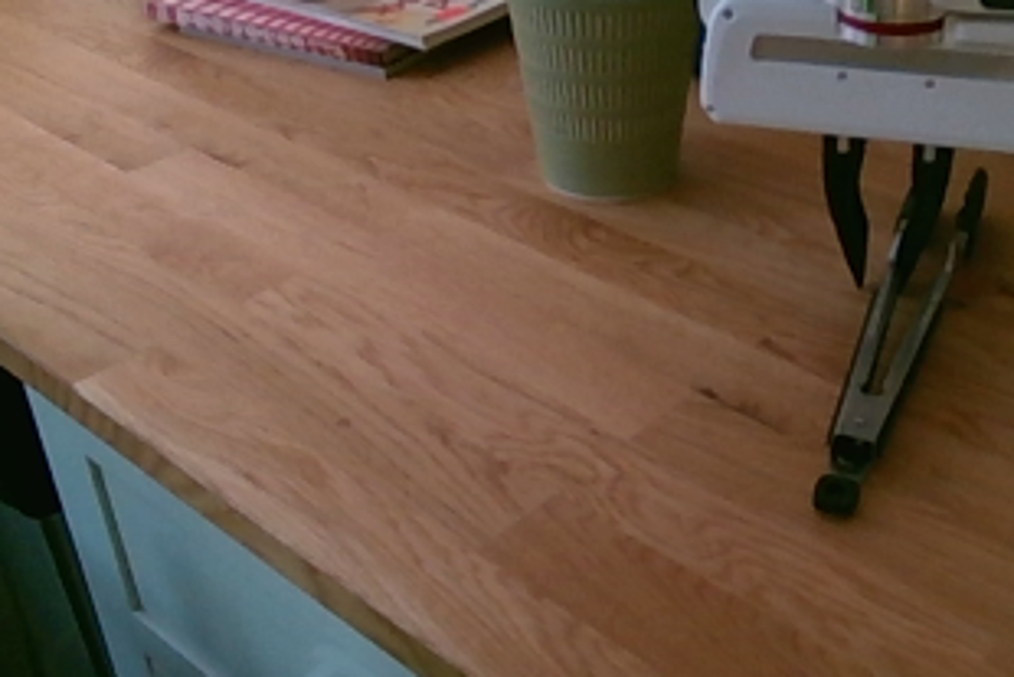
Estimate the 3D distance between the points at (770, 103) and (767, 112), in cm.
0.6
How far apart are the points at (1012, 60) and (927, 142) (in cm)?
6.0
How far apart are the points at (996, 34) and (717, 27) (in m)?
0.142
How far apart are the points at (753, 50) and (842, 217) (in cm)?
10.5
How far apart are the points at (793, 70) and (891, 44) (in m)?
0.053
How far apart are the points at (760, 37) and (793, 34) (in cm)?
1.8
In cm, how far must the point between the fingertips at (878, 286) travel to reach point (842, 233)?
4.3
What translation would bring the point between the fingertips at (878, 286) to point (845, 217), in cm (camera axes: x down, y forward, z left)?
-3.8, -2.7, 2.2
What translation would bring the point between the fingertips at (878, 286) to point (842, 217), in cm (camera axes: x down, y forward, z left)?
-3.8, -2.7, 2.4
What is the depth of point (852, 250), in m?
0.714
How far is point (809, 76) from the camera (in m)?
0.663
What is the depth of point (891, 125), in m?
0.661
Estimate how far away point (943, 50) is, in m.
0.635
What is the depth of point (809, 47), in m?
0.658
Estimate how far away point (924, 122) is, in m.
0.654
